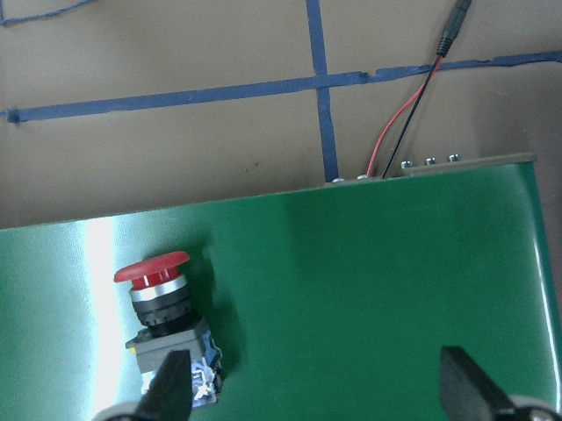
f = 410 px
Of the surface at <301, 337> and the surface at <500, 28>, the more distant from the viewpoint is the surface at <500, 28>.
Along the camera's viewing axis, the surface at <62, 249> is 24 cm out.
From the lens, the surface at <335, 149> is about 31 cm away.
From where the picture was taken, the surface at <414, 163> is about 30 cm away.
The real-world distance between the surface at <335, 149> and the surface at <500, 28> is approximately 16 cm.
